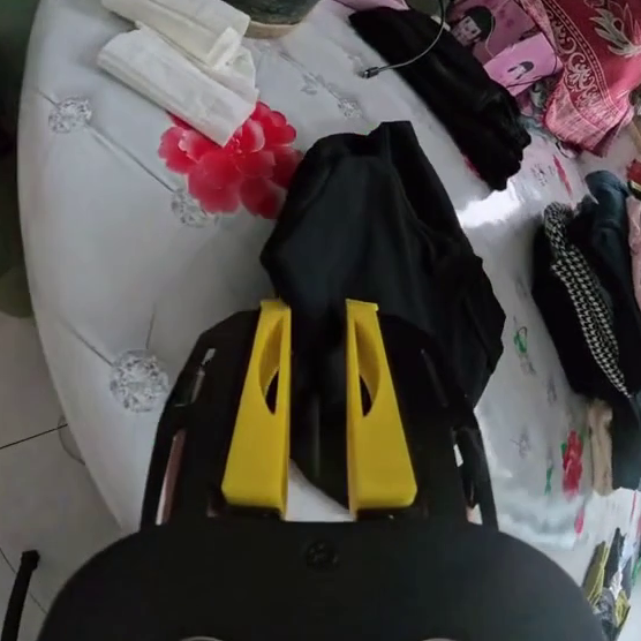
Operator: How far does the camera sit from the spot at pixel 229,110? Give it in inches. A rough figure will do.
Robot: Maybe 10 inches.
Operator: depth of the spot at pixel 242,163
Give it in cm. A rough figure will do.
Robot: Roughly 27 centimeters.
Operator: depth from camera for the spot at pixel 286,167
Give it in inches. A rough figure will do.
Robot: Roughly 11 inches.
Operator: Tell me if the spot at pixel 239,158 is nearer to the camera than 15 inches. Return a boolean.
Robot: true
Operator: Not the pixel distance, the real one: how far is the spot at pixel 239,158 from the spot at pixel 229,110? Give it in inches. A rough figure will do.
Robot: approx 2 inches
